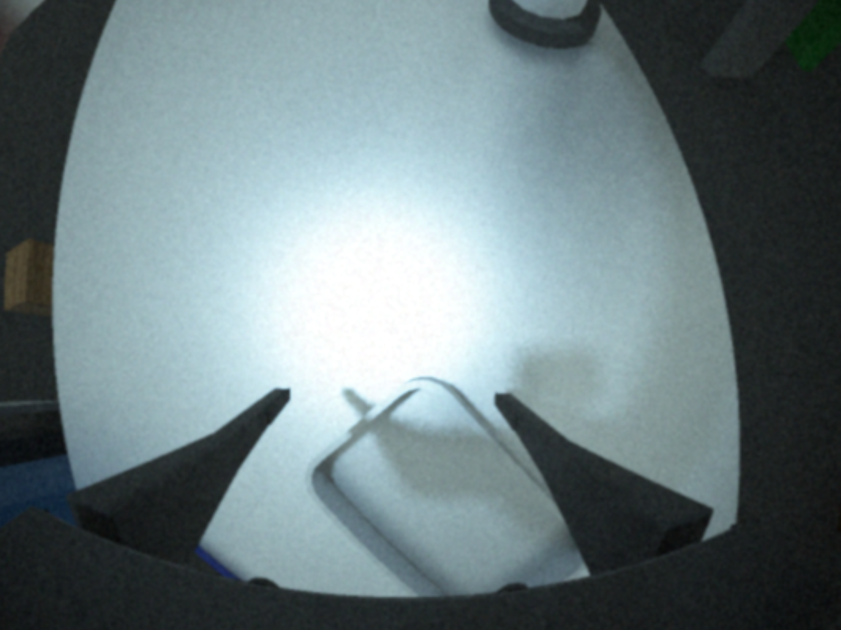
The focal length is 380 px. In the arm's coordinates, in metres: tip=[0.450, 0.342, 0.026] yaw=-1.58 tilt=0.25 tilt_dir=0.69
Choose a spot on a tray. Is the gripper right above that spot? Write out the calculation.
Tray: pixel (440, 498)
Where the gripper would land: (400, 390)
Gap right in the picture ≈ 0.022 m
Gap up in the picture ≈ -0.068 m
Picture right, in the arm's axes = (cos(yaw), sin(yaw)) = (cos(-1.58), sin(-1.58)) = (-0.009, -1.000)
Picture up, in the arm's axes = (-sin(yaw), cos(yaw)) = (1.000, -0.009)
Move = gap right · picture right + gap up · picture up = 0.022 · (-0.009, -1.000) + (-0.068) · (1.000, -0.009) = (-0.068, -0.021) m
New position = tip + move = (0.450, 0.342) + (-0.068, -0.021) = (0.382, 0.321) m
Length of the move = √((-0.068)² + (-0.021)²) = 0.071 m
Lined up (within 0.02 m)? 0.071 ≥ 0.02, so no
